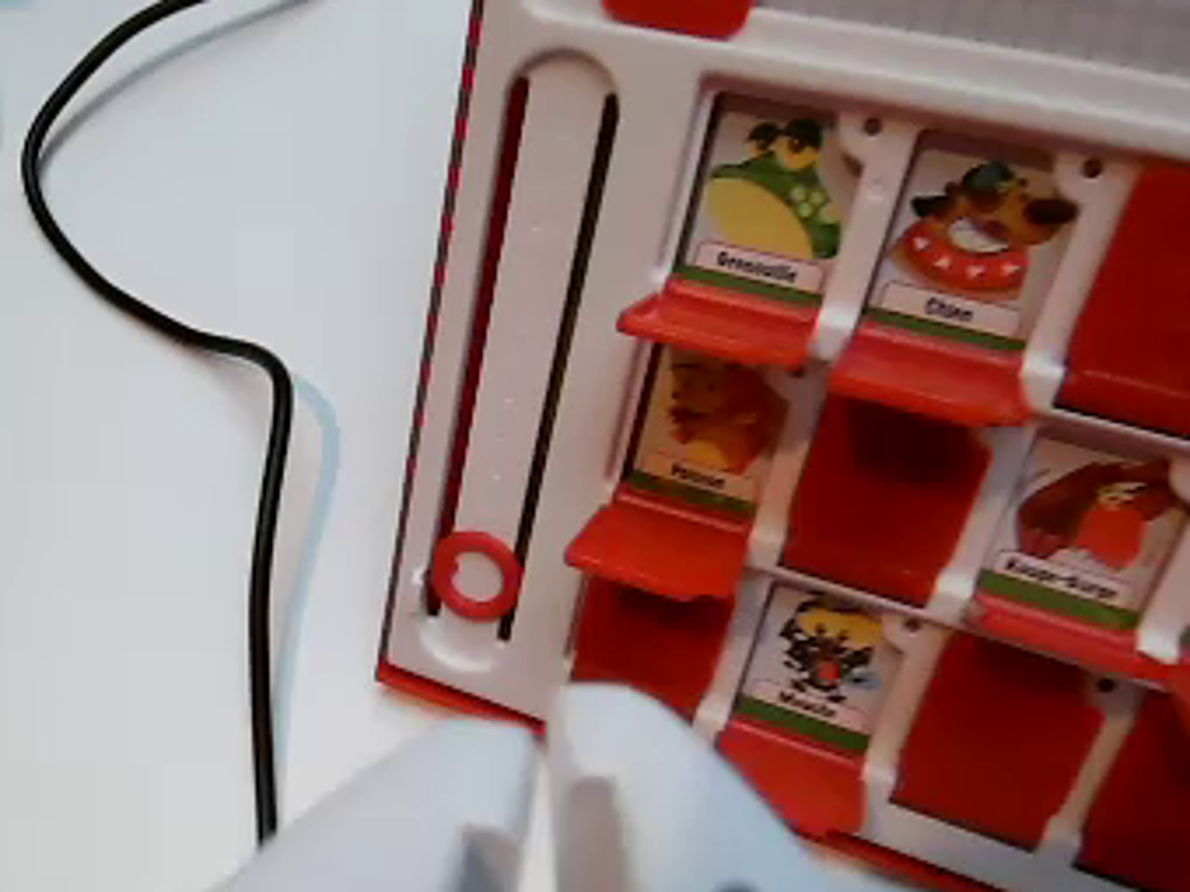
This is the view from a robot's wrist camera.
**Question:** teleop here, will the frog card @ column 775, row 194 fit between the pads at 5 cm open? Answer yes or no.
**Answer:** yes

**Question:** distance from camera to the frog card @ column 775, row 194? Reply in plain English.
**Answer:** Maybe 19.7 cm.

